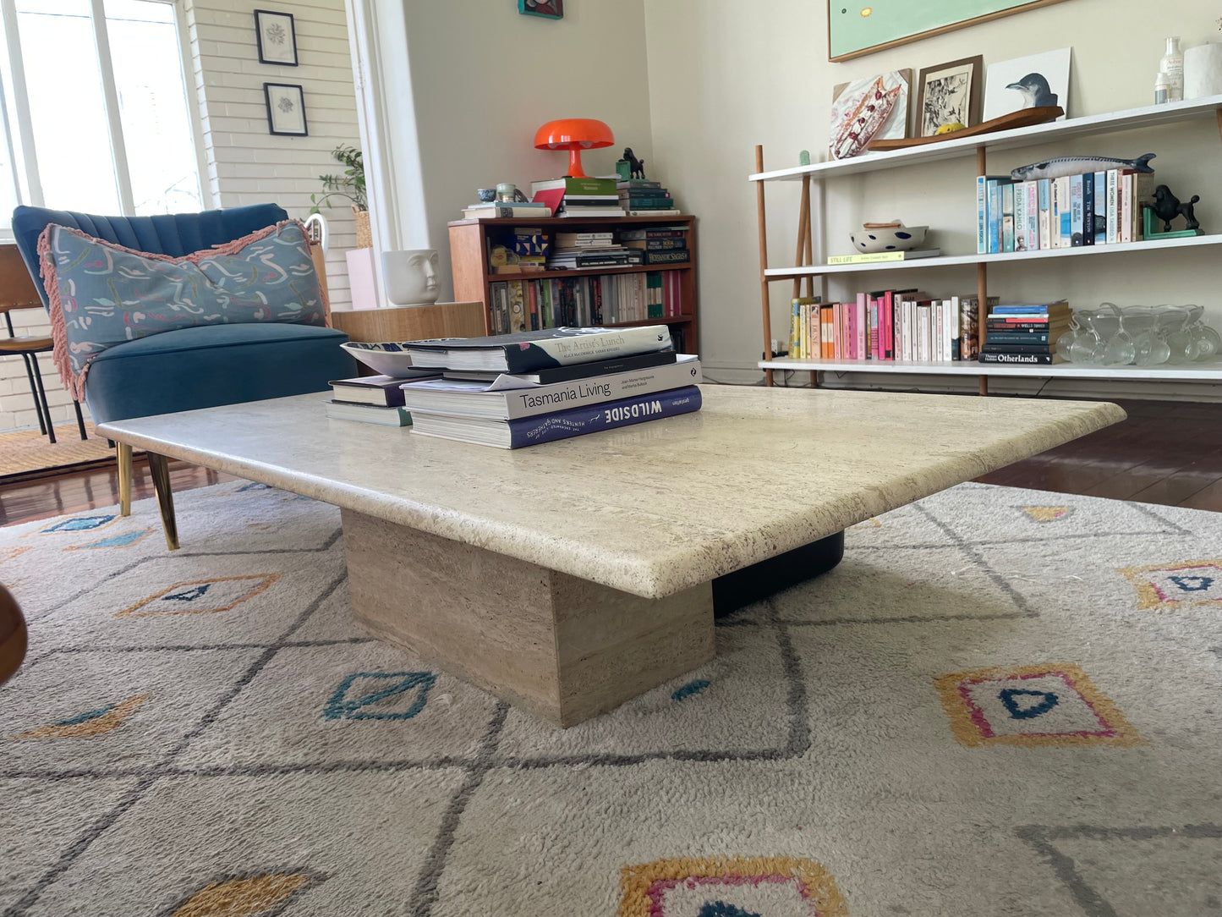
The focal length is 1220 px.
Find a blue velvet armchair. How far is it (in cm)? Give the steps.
Pixel: (189, 348)
Endpoints: (19, 206), (260, 400)
Size in the image = √((260 − 19)² + (400 − 206)²) = 309 px
True size ≈ 80.1 cm
Depth = focal length × true size / size in the image = 1220 × 80.1 / 309 = 316.3 cm
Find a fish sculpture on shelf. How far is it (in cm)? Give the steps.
Pixel: (1079, 167)
Endpoints: (1010, 173), (1153, 158)
Size in the image = √((1153 − 1010)² + (173 − 158)²) = 144 px
True size ≈ 41.3 cm
Depth = focal length × true size / size in the image = 1220 × 41.3 / 144 = 349.9 cm
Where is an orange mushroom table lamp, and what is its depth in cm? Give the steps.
Pixel: (573, 140)
Endpoints: (535, 140), (614, 140)
Size in the image = 614 − 535 = 79 px
True size ≈ 28.7 cm
Depth = focal length × true size / size in the image = 1220 × 28.7 / 79 = 443.2 cm
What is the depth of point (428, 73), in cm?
434.4
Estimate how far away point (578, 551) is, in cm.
135.1
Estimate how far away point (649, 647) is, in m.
1.794
